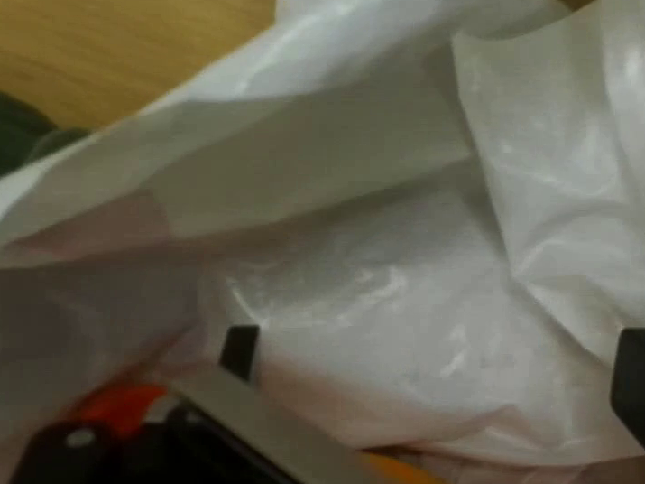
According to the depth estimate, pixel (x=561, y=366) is twenty-two centimetres from the camera.
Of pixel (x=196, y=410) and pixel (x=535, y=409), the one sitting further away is pixel (x=535, y=409).
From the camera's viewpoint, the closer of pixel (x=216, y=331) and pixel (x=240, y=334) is pixel (x=240, y=334).
